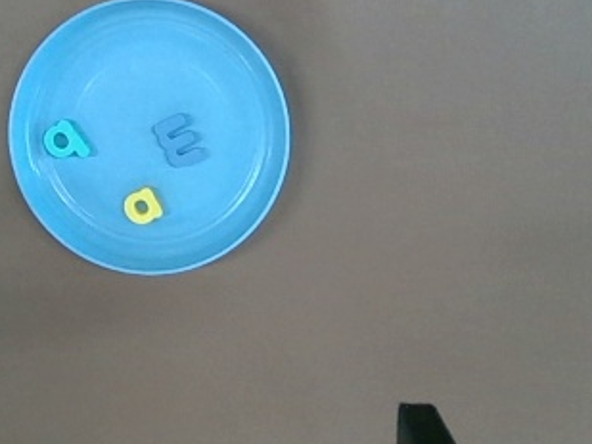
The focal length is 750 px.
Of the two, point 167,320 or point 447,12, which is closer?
point 447,12

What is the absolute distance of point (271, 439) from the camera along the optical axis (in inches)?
23.61

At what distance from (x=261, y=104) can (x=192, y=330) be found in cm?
18.1

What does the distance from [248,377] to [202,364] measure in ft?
0.12

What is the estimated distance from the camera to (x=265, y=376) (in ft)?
1.93

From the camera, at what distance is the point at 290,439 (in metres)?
0.60

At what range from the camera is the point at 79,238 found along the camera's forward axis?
20.96 inches

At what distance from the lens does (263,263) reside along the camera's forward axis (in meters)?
0.56

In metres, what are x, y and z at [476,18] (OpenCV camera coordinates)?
(0.128, -0.147, 0.532)

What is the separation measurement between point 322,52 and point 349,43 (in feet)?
0.07

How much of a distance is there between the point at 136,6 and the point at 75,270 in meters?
0.20

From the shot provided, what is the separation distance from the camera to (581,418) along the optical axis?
61.5cm

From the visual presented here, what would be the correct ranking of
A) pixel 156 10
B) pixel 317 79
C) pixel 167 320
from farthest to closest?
pixel 167 320 → pixel 317 79 → pixel 156 10

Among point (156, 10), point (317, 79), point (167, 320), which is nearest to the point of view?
point (156, 10)

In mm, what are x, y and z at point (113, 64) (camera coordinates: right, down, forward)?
(-130, -113, 514)

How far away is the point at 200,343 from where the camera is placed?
22.68 inches

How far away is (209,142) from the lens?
533 millimetres

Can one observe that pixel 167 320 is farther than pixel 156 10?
Yes

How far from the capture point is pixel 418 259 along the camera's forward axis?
0.57m

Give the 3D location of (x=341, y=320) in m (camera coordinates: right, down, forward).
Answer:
(0.033, 0.073, 0.580)

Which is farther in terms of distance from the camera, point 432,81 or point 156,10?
point 432,81

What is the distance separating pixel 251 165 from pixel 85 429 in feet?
0.81

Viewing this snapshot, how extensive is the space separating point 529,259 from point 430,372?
115mm
